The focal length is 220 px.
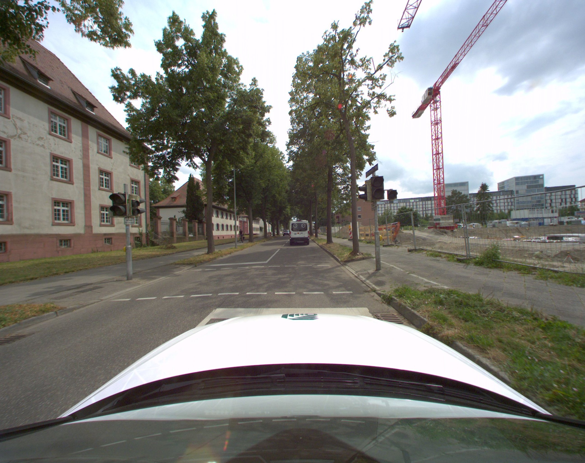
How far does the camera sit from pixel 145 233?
2583 cm

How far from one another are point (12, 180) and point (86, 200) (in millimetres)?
4786

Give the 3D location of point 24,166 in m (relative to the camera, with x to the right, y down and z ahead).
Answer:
(-18.16, -4.18, 14.58)

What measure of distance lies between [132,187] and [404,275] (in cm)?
2864

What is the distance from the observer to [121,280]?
7449 mm

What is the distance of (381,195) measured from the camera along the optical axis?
23.3ft

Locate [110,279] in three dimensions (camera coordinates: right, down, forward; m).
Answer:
(-6.39, 1.66, 7.51)

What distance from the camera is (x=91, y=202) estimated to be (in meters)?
19.3

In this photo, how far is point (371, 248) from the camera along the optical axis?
553 inches

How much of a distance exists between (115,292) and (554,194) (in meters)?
11.3

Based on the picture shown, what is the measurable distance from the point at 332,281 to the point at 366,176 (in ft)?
12.9

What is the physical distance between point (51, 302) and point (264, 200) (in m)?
34.7

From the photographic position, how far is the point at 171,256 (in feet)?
48.6

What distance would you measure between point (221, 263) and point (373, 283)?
825cm

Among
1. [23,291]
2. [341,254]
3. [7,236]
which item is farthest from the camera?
[7,236]

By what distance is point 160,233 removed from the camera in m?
28.6

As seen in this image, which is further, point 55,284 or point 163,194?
point 163,194

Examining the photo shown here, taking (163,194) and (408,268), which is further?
(163,194)

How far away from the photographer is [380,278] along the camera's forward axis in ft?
21.0

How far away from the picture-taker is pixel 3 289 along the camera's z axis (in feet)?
20.8

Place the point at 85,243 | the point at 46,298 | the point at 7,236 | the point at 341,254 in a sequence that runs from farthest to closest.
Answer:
the point at 85,243, the point at 7,236, the point at 341,254, the point at 46,298

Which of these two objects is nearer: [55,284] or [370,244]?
[55,284]

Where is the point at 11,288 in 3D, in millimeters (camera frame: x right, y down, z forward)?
(-8382, 1694, 6432)
